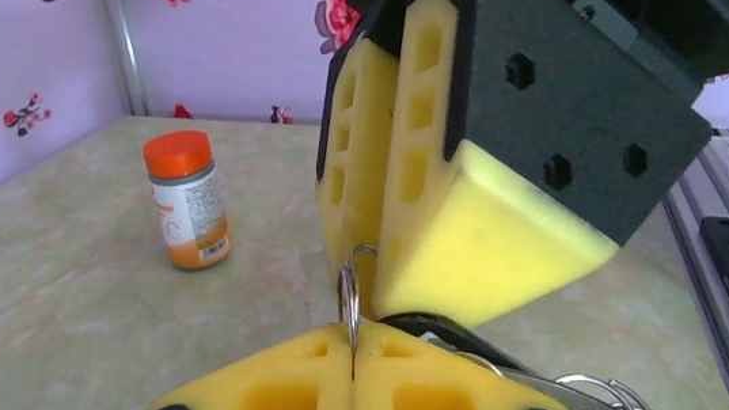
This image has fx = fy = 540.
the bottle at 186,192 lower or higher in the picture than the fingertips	higher
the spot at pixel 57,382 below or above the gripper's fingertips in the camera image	below
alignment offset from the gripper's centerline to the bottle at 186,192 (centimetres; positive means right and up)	(-13, -16)
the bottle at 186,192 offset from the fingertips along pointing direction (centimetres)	28
